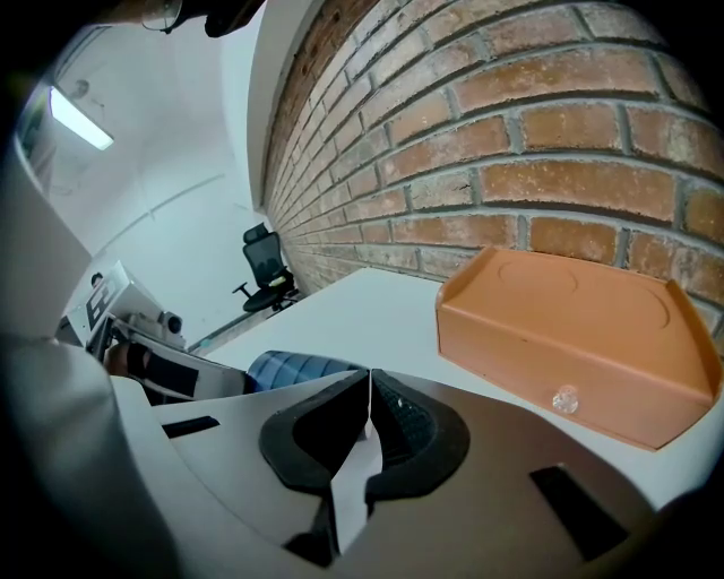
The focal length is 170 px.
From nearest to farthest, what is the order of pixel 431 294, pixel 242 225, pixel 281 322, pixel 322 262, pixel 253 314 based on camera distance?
pixel 431 294 < pixel 281 322 < pixel 322 262 < pixel 242 225 < pixel 253 314

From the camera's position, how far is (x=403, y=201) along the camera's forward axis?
284 mm

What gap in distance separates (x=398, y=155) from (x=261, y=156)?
40.86 inches

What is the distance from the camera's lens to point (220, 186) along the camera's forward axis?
1.734 meters

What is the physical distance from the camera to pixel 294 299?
88.27 inches

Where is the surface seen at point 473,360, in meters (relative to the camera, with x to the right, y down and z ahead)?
(0.094, 0.065, 0.131)

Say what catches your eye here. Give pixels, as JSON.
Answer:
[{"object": "cup", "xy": [292, 368]}, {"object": "brick wall", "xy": [508, 137]}]

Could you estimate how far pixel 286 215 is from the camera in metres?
1.062

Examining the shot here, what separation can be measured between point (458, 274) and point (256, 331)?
405mm

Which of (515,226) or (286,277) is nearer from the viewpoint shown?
(515,226)

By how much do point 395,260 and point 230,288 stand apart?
8.899ft

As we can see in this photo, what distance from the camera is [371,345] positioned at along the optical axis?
0.218m

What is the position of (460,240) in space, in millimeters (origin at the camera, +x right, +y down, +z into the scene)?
(139, -70, 232)

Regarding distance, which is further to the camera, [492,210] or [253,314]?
[253,314]

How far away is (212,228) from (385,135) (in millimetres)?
2764

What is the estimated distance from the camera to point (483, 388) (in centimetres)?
12.2

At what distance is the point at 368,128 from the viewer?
25.2 centimetres

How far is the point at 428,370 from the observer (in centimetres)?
16.1
